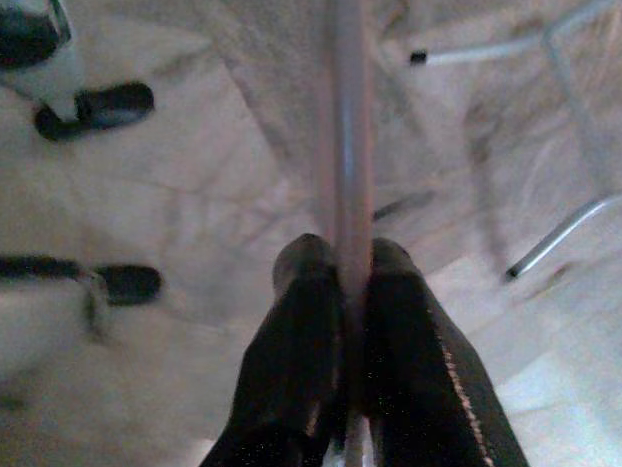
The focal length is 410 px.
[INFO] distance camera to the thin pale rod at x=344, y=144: 3.0 in
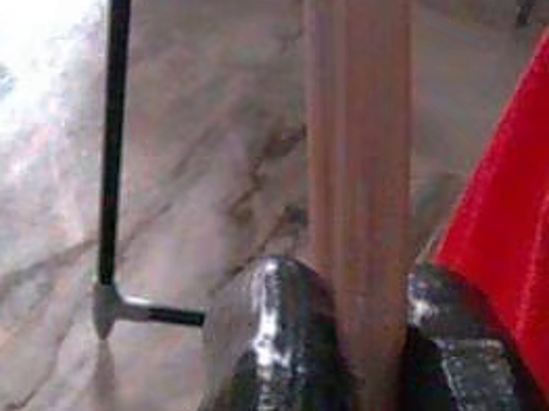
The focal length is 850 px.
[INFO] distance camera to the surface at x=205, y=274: 35.9 in
